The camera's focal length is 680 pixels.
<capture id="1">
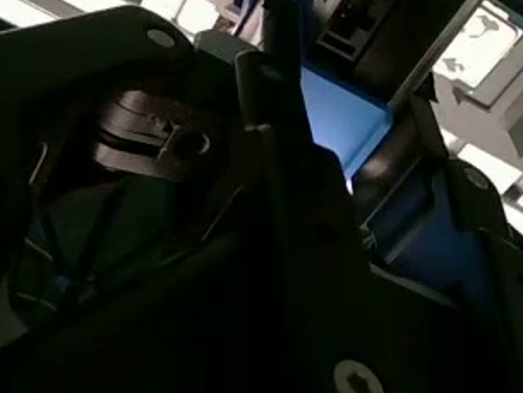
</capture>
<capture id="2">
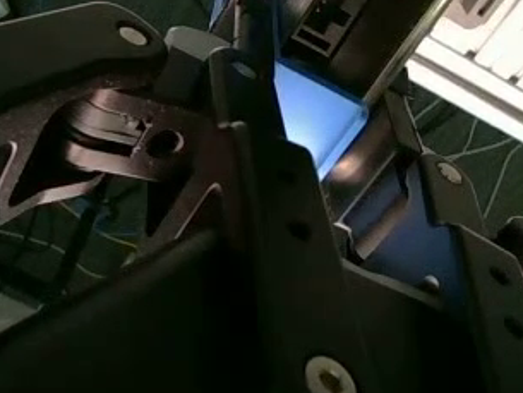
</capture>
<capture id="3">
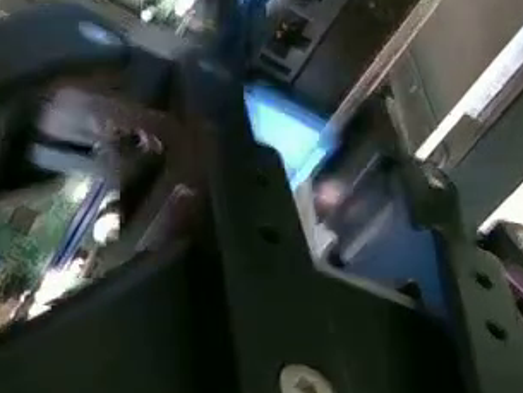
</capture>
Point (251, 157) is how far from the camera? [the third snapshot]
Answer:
3.7 inches
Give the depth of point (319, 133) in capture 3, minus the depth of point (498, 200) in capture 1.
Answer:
1.0 inches
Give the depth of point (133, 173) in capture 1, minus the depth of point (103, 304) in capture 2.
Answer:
1.6 inches
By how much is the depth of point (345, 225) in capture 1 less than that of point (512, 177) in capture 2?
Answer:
58.1 inches
